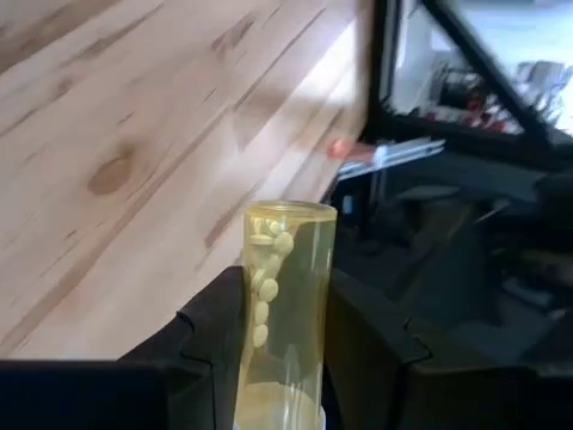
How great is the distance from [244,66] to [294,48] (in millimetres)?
76

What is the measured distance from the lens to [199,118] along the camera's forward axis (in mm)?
236

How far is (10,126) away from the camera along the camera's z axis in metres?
0.135

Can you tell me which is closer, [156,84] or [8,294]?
[8,294]

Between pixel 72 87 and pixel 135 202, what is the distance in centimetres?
7.0

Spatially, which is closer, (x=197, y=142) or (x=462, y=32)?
(x=197, y=142)

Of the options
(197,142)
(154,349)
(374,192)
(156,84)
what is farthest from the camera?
(374,192)

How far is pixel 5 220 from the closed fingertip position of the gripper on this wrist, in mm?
118

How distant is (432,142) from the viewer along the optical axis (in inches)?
21.81

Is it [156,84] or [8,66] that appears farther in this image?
[156,84]

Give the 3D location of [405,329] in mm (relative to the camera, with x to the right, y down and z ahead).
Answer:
(21, 21, 72)

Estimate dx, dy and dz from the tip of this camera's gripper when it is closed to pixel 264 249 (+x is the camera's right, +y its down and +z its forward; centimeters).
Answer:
(-0.6, -1.1, -0.5)

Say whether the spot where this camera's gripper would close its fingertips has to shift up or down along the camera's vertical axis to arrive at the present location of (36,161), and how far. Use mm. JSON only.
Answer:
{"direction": "up", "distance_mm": 42}

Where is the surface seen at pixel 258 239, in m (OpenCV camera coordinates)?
(-0.008, 0.007, 0.106)

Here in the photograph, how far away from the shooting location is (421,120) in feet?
1.824

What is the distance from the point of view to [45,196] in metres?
0.156

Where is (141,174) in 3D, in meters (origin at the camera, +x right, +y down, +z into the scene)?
(-0.079, -0.022, 0.204)

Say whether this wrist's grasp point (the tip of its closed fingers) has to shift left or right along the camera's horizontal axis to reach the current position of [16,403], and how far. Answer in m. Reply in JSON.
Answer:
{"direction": "left", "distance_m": 0.024}

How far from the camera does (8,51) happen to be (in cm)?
12.8

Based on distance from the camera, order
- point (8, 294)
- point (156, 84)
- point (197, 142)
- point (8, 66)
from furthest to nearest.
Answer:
1. point (197, 142)
2. point (156, 84)
3. point (8, 294)
4. point (8, 66)

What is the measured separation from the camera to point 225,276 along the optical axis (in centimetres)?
9.6

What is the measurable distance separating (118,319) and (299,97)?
24.3cm

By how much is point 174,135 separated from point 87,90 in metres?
0.063

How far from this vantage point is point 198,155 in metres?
0.246

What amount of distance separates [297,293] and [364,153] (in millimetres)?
393

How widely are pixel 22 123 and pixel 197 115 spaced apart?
4.24 inches

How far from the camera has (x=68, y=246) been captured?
6.85 inches
